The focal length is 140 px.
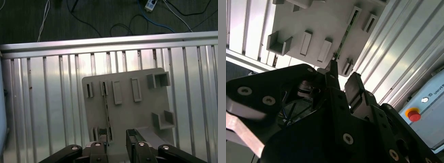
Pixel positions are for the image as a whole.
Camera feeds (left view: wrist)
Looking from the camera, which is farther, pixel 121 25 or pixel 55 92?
pixel 121 25

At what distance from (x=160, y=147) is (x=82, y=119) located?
0.253m

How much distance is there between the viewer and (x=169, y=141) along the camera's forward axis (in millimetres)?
332

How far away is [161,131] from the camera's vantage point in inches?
13.10

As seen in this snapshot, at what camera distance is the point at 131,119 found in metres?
0.330

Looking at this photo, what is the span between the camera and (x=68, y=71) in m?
0.338

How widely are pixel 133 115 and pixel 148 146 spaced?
0.750 feet

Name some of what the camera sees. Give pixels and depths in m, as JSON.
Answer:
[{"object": "grey fixture plate", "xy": [143, 112], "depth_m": 0.332}]

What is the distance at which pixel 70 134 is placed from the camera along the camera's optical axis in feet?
1.088

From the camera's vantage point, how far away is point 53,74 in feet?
1.100

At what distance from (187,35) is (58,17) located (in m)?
1.129

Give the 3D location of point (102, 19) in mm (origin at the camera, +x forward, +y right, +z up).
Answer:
(1176, -56, 562)

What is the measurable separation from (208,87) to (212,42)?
118 mm

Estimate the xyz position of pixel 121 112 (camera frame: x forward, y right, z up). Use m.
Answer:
(0.330, 0.033, -0.072)

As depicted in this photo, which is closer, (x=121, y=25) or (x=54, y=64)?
(x=54, y=64)

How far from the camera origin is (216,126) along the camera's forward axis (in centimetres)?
34.6

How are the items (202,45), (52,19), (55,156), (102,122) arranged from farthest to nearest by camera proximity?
(52,19), (202,45), (102,122), (55,156)

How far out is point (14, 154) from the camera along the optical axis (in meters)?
0.323
